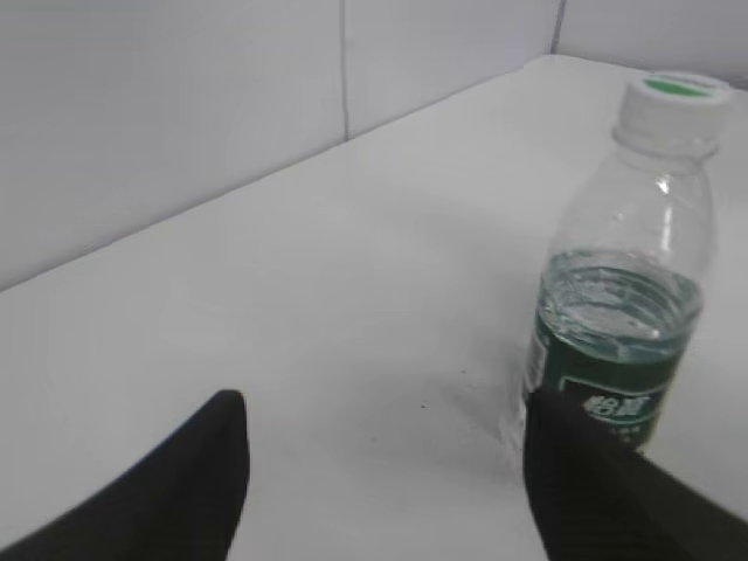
Operator: If the camera had to face away from the cap seen at column 673, row 111, which way would it rotate, left or right?
Options: left | right
Robot: left
Operator: For someone facing the lens head-on, which arm, left or right, could reach the cap seen at column 673, row 111 without crossing their body?
Options: right | left
Robot: left
